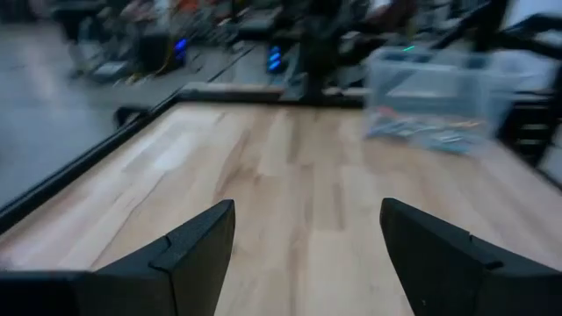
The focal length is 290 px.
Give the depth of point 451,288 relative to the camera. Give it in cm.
6.8 centimeters.
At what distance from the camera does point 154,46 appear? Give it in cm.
452.7 centimeters.
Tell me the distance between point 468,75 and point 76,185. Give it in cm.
66.3 centimeters.
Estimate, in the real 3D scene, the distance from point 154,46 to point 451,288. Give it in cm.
526.9 centimeters.
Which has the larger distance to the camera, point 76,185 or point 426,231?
Point 76,185.
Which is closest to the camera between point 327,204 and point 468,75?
Point 327,204.
